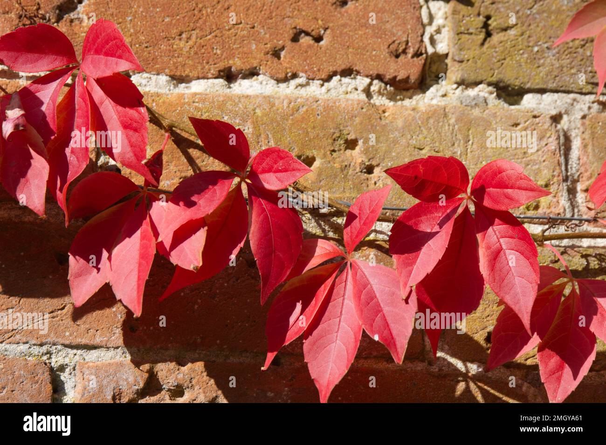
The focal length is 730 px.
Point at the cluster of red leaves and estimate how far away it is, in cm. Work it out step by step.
Pixel: (340, 302)
Edge pixels: (320, 398), (387, 186)
Apparent size = √((387 − 320)² + (398 − 186)²) = 222 px
Actual size ≈ 10.7 cm
Depth = focal length × actual size ÷ apparent size = 730 × 10.7 ÷ 222 = 35.2 cm
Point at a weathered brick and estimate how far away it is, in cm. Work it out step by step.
Pixel: (354, 133)
Edge pixels: (151, 129), (557, 154)
Apparent size = √((557 − 151)² + (154 − 129)²) = 407 px
Actual size ≈ 22.8 cm
Depth = focal length × actual size ÷ apparent size = 730 × 22.8 ÷ 407 = 40.9 cm
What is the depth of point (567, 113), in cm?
42.1
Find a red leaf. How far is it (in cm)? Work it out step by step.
Pixel: (70, 142)
Edge pixels: (66, 224), (79, 73)
Apparent size = √((79 − 66)² + (224 − 73)²) = 152 px
Actual size ≈ 7.3 cm
Depth = focal length × actual size ÷ apparent size = 730 × 7.3 ÷ 152 = 35.1 cm
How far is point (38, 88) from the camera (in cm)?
34.8
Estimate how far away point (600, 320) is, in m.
0.355
